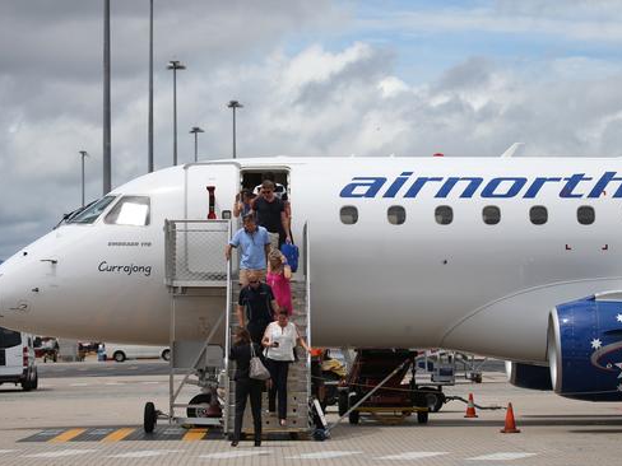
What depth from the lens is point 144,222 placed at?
22.4 metres

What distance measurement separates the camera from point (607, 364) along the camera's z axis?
20576 mm

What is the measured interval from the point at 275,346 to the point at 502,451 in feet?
11.6

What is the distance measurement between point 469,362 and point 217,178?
94.9 feet

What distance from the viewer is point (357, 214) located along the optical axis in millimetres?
22207

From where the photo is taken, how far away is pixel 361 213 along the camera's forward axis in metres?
22.2

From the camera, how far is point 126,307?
22275 millimetres

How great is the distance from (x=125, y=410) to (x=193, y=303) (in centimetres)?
757

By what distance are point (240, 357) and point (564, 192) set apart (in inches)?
263

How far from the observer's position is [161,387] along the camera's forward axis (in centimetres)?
4182

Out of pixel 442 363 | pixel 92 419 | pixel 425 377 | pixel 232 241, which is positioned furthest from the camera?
pixel 425 377

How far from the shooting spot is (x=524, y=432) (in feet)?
70.0

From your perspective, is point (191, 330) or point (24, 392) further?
point (24, 392)

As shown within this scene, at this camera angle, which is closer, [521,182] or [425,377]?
[521,182]

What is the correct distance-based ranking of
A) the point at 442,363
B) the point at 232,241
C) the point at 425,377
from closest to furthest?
the point at 232,241
the point at 442,363
the point at 425,377

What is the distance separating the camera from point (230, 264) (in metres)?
20.9

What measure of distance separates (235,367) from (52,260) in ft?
13.0

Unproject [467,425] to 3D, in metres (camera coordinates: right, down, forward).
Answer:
(2.64, 3.27, 23.33)

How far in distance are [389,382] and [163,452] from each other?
6.74 metres

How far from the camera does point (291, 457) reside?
57.4 feet

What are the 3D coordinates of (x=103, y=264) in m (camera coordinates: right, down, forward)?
(-3.30, 0.50, 22.14)

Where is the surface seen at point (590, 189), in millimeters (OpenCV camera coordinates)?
(4609, -725, 22650)

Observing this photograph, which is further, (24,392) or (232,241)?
(24,392)
